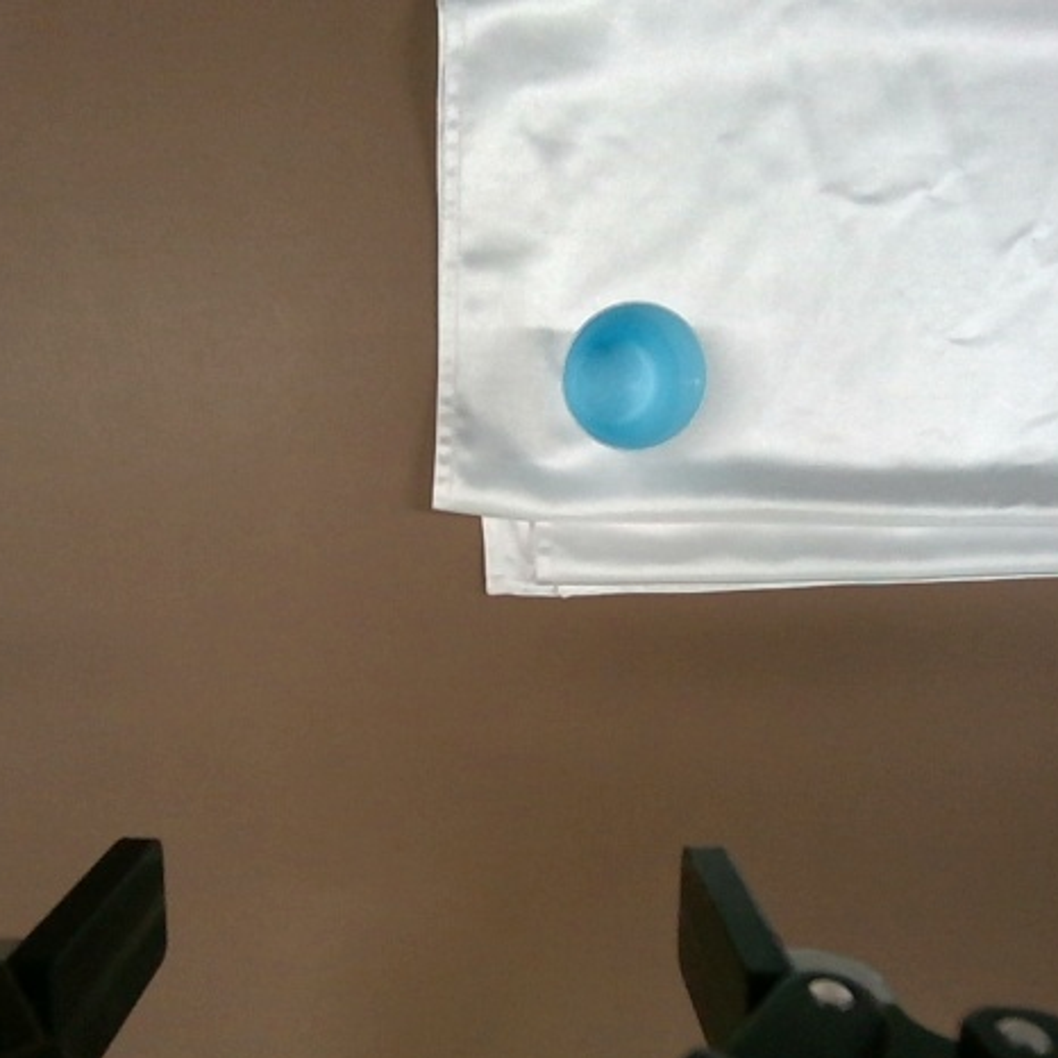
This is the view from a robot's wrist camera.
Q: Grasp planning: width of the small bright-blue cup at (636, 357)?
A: 8.1 centimetres
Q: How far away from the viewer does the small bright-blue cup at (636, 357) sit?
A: 50.7 centimetres
